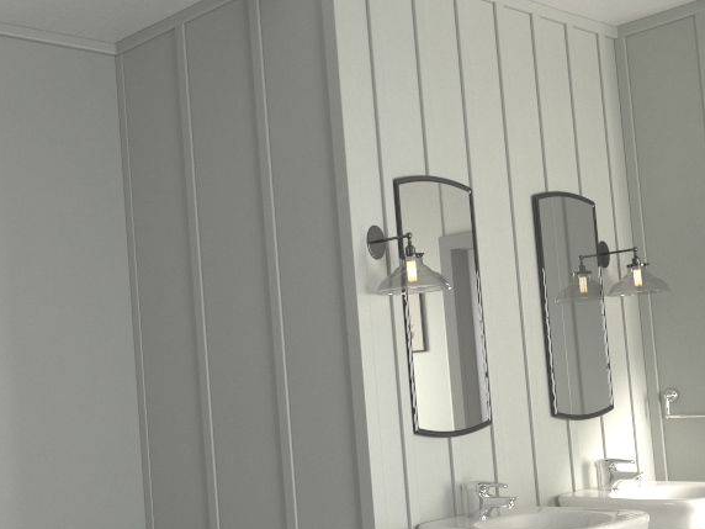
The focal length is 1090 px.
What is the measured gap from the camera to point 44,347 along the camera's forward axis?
3.91m

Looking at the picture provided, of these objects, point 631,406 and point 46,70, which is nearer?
point 46,70

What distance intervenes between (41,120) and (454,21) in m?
1.56

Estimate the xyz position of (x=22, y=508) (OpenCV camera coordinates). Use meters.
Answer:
(-1.17, 0.87, 3.75)

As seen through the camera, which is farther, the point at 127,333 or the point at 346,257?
the point at 127,333

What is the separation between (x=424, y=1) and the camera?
12.8 feet

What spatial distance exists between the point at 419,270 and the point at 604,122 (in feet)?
5.53

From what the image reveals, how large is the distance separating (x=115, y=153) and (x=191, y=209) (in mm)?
508

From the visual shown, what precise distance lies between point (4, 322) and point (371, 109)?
1.50 metres

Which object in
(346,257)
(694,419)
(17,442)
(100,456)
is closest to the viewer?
(346,257)

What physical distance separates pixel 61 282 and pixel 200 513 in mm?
1007

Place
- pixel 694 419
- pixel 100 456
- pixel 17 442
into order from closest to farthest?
pixel 17 442
pixel 100 456
pixel 694 419

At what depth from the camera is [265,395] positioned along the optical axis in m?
3.72

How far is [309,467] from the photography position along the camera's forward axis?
3.57 meters

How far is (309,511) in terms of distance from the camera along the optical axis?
11.7 feet

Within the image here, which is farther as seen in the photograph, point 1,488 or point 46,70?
point 46,70

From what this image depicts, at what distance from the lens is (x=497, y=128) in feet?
13.6

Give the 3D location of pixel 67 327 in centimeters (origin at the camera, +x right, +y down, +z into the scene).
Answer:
(-107, 23, 399)

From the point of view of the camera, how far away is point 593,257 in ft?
14.8

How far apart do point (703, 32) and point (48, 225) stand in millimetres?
2698

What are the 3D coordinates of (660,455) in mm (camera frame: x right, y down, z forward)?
(1253, 791, 4677)

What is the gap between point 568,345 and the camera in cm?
429

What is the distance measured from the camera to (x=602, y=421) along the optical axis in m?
4.42
